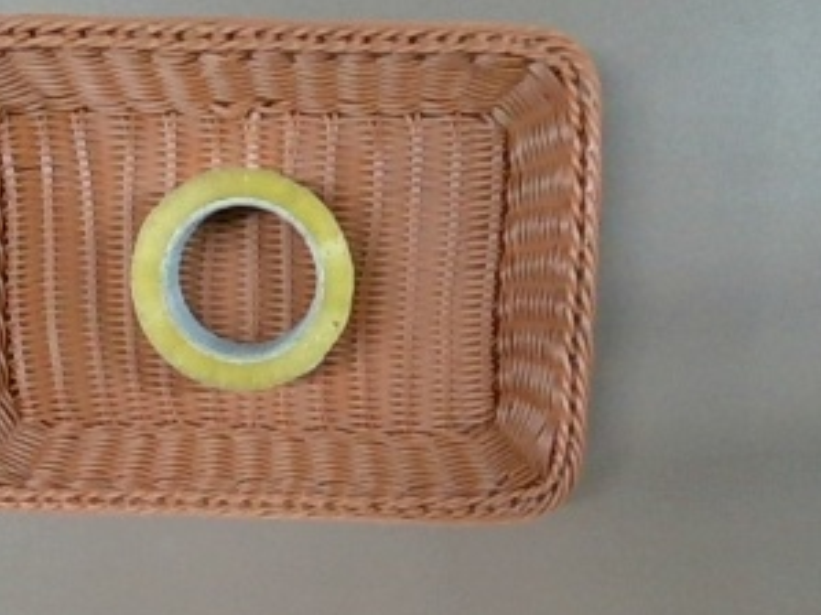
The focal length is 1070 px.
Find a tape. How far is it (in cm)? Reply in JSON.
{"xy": [218, 361], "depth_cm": 54.6}
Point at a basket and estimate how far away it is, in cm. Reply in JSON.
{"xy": [48, 127], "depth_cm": 57.2}
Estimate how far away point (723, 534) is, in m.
0.612
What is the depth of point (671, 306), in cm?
59.0
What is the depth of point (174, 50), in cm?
51.5
